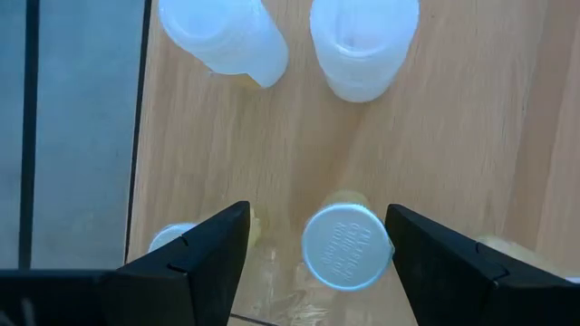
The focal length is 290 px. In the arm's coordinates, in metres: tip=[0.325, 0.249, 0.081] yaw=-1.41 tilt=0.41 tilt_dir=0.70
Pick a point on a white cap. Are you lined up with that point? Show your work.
White cap: at (344, 246)
Where the gripper would land: (319, 216)
Error right in the image: about 0.010 m
Error up in the image: about -0.006 m
Image right, in the arm's axes = (cos(yaw), sin(yaw)) = (cos(-1.41), sin(-1.41)) = (0.160, -0.987)
Image up, in the arm's axes = (-sin(yaw), cos(yaw)) = (0.987, 0.160)
Move = error right * image right + error up * image up = 0.010 * (0.160, -0.987) + (-0.006) * (0.987, 0.160) = (-0.004, -0.011) m
Goal = tip + move = (0.325, 0.249) + (-0.004, -0.011) = (0.321, 0.238) m
Length of the move = sqrt((-0.004)^2 + (-0.011)^2) = 0.012 m
Lined up (within 0.02 m)? 0.012 < 0.02, so yes
